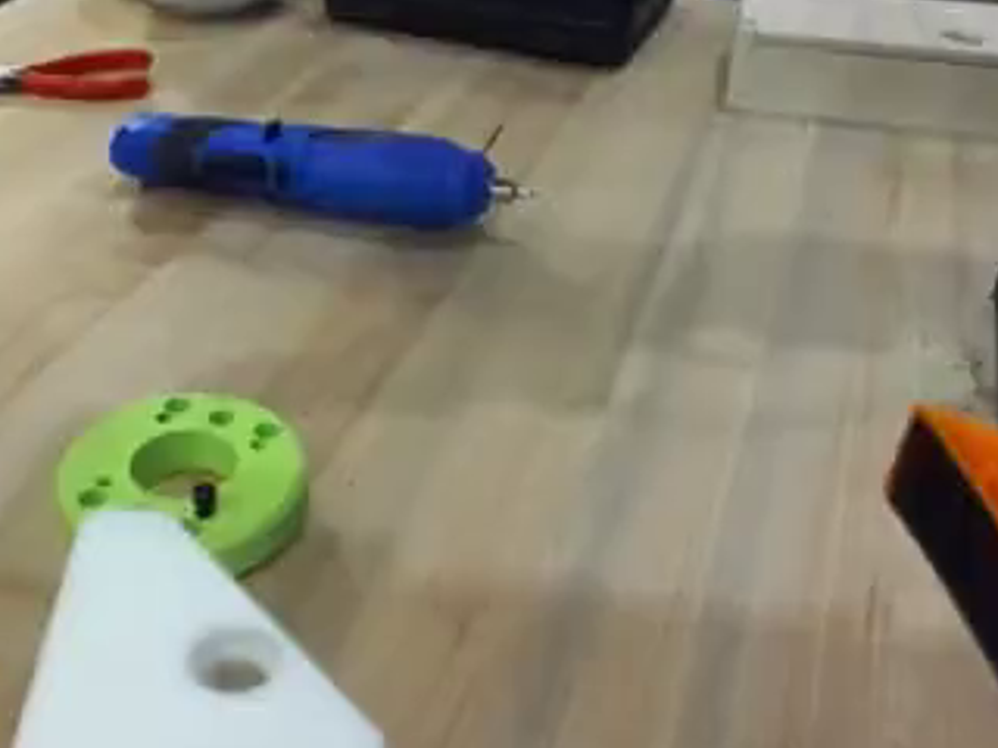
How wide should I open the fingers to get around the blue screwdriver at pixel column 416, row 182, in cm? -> 4.1 centimetres
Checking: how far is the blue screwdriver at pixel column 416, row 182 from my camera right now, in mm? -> 564 millimetres
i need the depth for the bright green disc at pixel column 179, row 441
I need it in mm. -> 421 millimetres
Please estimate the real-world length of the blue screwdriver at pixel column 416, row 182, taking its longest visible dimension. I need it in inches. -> 8.9 inches
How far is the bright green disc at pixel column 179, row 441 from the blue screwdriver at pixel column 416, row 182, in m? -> 0.209 metres
